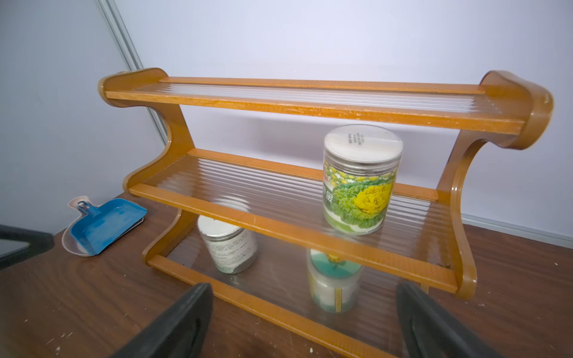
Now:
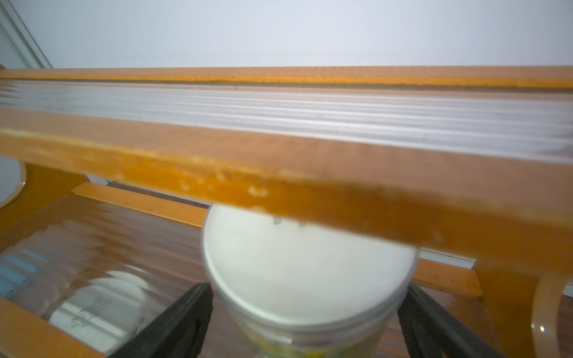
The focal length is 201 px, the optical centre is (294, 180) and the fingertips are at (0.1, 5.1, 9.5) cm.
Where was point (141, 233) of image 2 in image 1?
[238, 178]
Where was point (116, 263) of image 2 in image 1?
[223, 192]
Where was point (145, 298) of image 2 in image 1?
[248, 207]
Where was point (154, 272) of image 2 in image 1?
[250, 196]
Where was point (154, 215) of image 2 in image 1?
[247, 166]
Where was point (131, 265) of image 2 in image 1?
[234, 193]
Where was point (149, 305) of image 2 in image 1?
[252, 209]
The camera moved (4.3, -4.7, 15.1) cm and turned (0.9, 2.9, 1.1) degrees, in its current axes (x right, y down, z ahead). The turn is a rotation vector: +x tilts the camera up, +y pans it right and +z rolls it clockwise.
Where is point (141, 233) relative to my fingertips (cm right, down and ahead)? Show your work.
Match in image 1: (238, 178)
Lens distortion: small
Without the rotation = (238, 178) rotated by (-0.9, -2.9, -1.1) degrees = (227, 182)
Shift in x = 227 - 141 = 86 px
Pixels from centre = 227 - 294 = -67 px
Depth = (focal length * move right - pixels from centre * move ahead) / shift = (201 * 4.3 - (-67) * 15.1) / 86 = (864.3 - (-1011.7)) / 86 = 1876 / 86 = 21.8 cm
Right of the camera ≈ -16.8 cm
Down from the camera ≈ 5.4 cm
Offset = (right, down, depth) - fingertips = (-16.8, 5.4, 21.8) - (0.1, 5.1, 9.5) = (-16.9, 0.3, 12.3) cm
Between the fingers? no
